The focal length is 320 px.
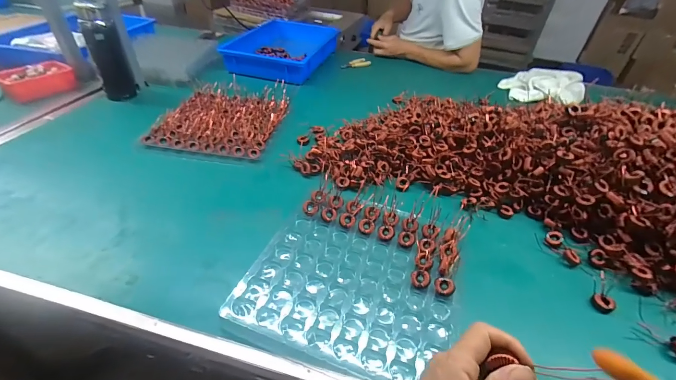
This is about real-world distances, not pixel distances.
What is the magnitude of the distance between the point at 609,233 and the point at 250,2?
60.76 inches

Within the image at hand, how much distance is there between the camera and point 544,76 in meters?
1.06

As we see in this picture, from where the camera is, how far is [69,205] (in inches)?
21.40

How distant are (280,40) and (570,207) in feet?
3.88

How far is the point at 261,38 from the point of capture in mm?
1252

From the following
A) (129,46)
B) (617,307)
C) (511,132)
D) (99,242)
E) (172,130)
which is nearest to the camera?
(617,307)

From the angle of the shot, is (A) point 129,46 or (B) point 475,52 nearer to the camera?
(A) point 129,46

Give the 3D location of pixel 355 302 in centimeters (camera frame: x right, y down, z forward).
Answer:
(2.4, 15.2, 42.6)

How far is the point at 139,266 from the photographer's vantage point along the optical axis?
0.46 m

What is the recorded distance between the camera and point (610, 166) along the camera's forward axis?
0.52 metres

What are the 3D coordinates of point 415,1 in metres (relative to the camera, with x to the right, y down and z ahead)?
(0.282, -0.688, 1.150)

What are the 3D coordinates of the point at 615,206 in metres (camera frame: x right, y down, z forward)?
(0.446, 0.027, 0.507)

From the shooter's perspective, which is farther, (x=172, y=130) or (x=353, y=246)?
(x=172, y=130)

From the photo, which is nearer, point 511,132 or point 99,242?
point 99,242

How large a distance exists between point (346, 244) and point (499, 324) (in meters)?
0.26

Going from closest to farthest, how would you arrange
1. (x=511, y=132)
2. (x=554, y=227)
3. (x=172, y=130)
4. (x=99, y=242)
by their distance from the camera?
(x=99, y=242)
(x=554, y=227)
(x=511, y=132)
(x=172, y=130)

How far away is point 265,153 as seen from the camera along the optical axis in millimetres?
683

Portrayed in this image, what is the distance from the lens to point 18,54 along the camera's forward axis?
3.061 feet

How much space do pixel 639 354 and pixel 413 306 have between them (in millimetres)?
291

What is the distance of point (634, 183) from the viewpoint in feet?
1.64

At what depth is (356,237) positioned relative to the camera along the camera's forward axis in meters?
0.51

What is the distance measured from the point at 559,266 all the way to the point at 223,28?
1640 mm

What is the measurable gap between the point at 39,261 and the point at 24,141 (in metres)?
0.41
